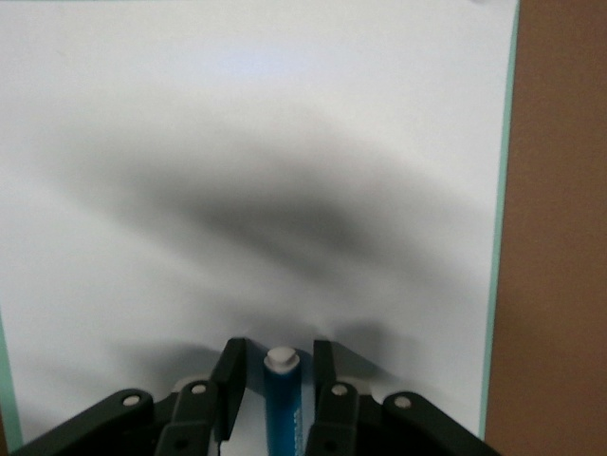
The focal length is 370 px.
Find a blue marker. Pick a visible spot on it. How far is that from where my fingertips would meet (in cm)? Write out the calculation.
Where the fingertips would meet: at (281, 363), depth ≈ 16.4 cm
Blue marker: at (283, 368), depth ≈ 14.9 cm
Ahead = object depth - fingertip depth = 14.9 - 16.4 = -1.5 cm
Right of the fingertips ≈ 0.2 cm
Down from the fingertips ≈ -0.3 cm
Total distance = √(ahead² + right² + down²) = √((-1.5)² + 0.2² + (-0.3)²) = 1.5 cm
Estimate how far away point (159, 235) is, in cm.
15.1
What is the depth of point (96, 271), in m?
0.154
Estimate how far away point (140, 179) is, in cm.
14.7
